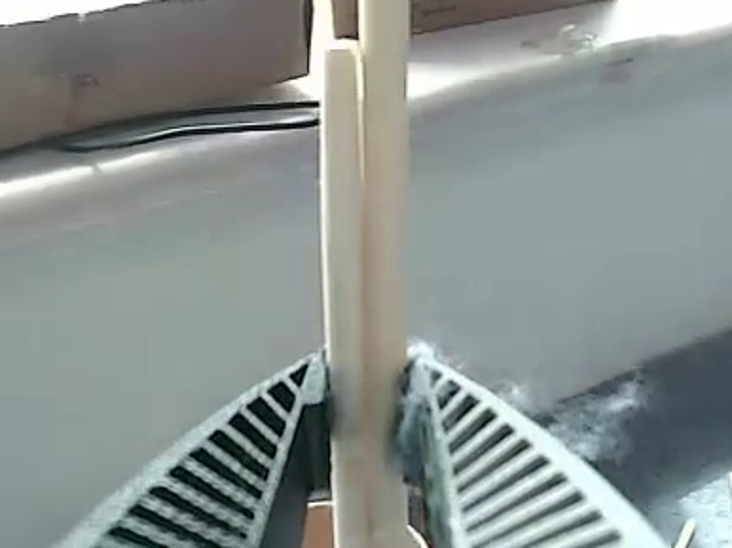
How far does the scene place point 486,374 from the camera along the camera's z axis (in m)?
0.554

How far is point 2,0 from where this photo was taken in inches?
17.87

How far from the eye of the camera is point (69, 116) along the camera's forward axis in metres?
0.366

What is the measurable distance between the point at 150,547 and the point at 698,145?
522 millimetres

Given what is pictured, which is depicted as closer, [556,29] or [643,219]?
[556,29]

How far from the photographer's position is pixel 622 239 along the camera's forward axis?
0.555 meters

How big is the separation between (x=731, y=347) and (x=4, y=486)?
49.7cm

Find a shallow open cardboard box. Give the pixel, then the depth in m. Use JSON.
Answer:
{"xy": [69, 27], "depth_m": 0.347}

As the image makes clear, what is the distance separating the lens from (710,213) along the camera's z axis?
1.907ft

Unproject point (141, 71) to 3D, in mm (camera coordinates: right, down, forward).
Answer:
(-97, -87, 369)

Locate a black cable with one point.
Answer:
(220, 124)

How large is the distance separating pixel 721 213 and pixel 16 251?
1.481ft

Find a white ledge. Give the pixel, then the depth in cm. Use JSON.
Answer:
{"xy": [40, 200], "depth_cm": 35.1}

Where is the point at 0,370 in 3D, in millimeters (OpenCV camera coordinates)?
(-167, 44, 400)

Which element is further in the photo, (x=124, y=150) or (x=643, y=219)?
(x=643, y=219)

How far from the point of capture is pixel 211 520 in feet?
0.322

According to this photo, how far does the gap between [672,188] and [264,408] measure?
486 mm

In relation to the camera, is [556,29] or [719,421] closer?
[556,29]

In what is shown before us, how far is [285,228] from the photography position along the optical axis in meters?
0.433

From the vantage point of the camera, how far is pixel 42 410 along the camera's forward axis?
1.376 ft
